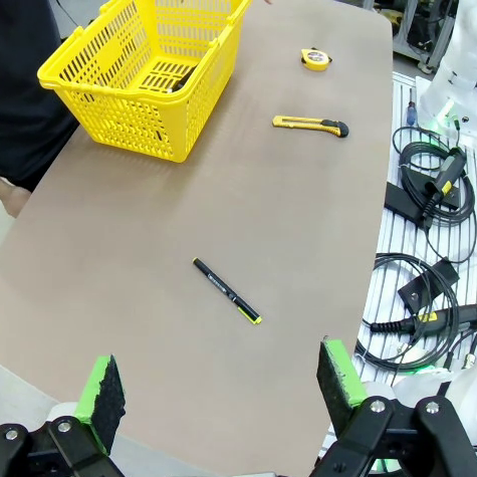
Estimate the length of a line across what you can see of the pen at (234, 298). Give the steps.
Physical size ≈ 13.4 cm
Edge pixels: (194, 258), (259, 322)
Size in the image = √((259 - 194)² + (322 - 258)²) = 91 px
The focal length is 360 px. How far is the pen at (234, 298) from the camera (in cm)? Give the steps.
Distance = focal length · physical size / size in the image = 360 · 13.4 / 91 = 53.0 cm
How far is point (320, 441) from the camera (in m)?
0.42
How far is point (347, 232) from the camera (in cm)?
54.3
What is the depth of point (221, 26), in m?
0.64
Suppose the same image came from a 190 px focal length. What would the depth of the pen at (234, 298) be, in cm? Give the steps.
Distance = focal length · physical size / size in the image = 190 · 13.4 / 91 = 28.0 cm
